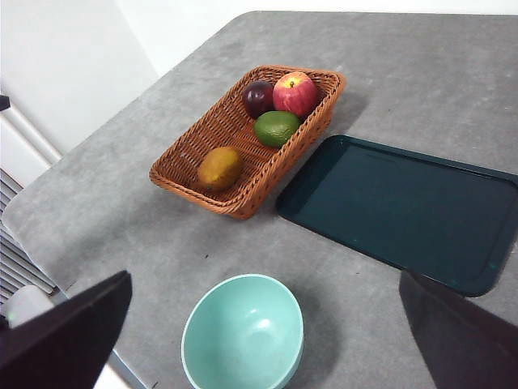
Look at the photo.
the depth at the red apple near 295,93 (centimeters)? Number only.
53.6
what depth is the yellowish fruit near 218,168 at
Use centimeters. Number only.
51.0
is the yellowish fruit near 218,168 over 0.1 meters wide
No.
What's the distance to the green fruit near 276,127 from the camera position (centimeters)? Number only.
52.2
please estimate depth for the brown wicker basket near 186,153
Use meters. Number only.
0.576
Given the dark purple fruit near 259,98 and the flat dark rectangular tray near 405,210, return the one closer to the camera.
flat dark rectangular tray
